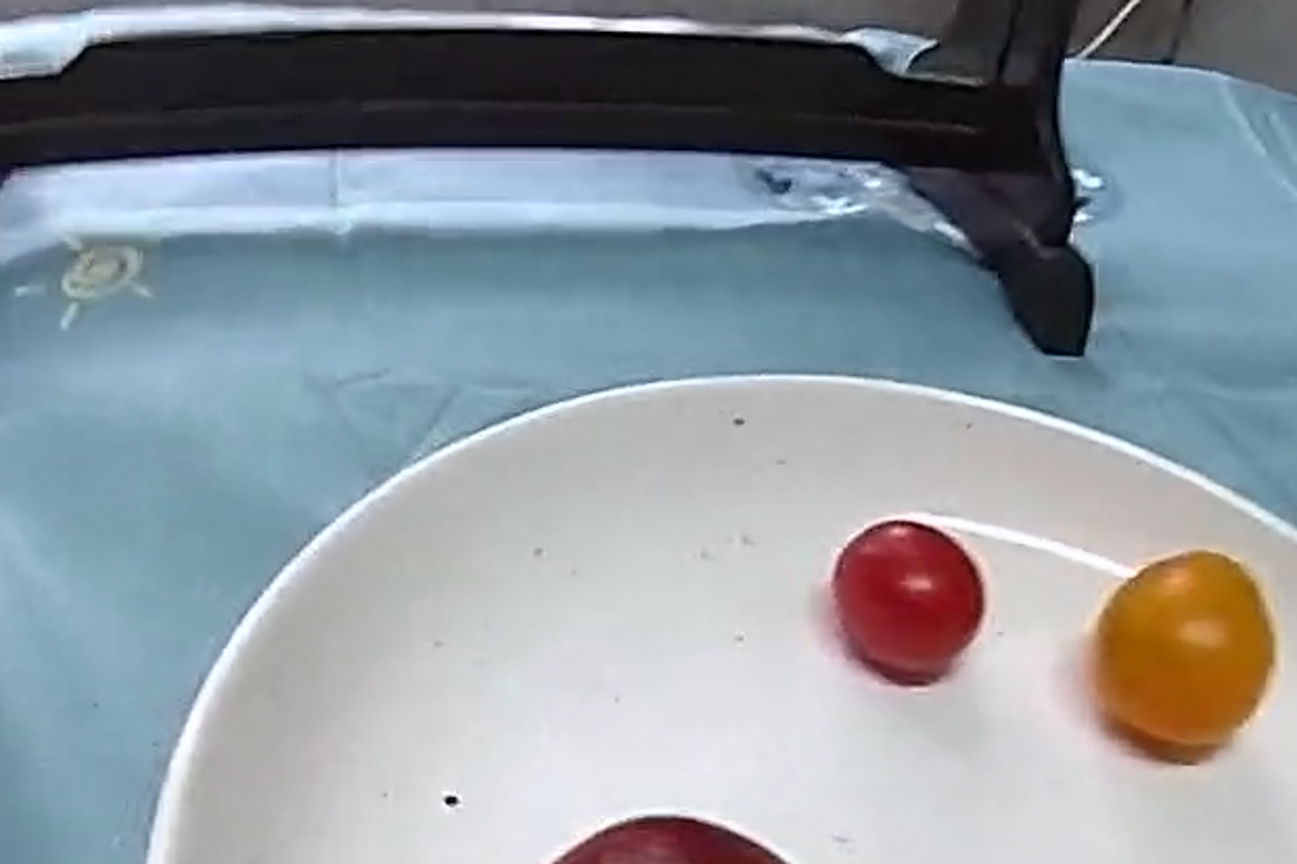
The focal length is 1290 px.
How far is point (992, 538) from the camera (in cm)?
28.0
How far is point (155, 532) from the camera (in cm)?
25.5
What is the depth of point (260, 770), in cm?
19.0
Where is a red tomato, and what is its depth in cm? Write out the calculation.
Position in the image: (913, 603)
Edge pixels: (850, 542), (961, 653)
Size in pixels = sqrt((961 - 850)**2 + (653 - 542)**2) = 157 px
Real size ~ 3.1 cm
Distance = focal length * real size / size in pixels = 1290 * 3.1 / 157 = 25.5 cm
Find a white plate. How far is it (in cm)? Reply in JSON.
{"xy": [563, 630], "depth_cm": 24.4}
